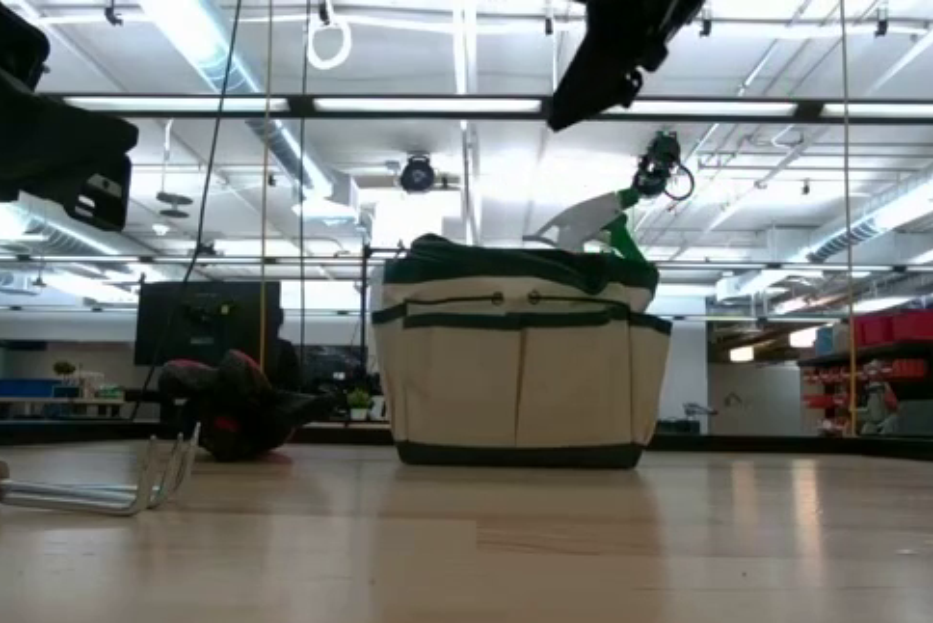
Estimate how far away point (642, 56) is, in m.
0.455
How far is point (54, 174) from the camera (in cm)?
35.8
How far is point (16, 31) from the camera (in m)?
0.373
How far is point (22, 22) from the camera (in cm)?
37.2
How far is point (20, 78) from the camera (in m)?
0.384
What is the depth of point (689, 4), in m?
0.477
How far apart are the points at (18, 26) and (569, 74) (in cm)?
35.4
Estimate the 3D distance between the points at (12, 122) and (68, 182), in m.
0.039
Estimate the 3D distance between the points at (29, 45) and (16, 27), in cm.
1.2
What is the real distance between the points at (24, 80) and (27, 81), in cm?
0.3
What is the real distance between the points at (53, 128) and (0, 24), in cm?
9.2
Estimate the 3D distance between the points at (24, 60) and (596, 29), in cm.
37.5
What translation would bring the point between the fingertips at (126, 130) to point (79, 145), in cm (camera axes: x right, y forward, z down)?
-2.0, -0.8, 1.1
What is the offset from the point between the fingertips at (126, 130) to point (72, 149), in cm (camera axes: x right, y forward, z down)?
-2.5, -0.7, 1.3
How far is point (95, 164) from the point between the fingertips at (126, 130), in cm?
3.2
